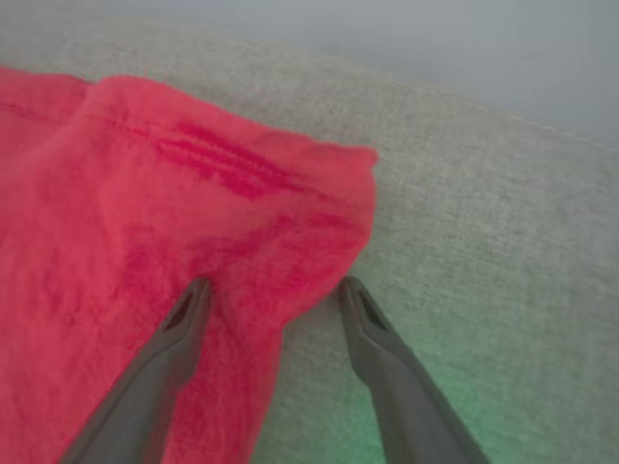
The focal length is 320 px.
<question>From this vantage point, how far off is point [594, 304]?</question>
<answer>0.124 m.</answer>
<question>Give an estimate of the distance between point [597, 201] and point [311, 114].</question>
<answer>0.117 m.</answer>
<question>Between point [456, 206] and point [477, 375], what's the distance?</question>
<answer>0.061 m.</answer>
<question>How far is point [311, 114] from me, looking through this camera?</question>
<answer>0.140 m.</answer>
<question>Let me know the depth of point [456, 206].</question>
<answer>0.131 m.</answer>
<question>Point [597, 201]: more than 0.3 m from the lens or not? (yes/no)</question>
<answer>No.</answer>
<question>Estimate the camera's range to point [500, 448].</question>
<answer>0.111 m.</answer>
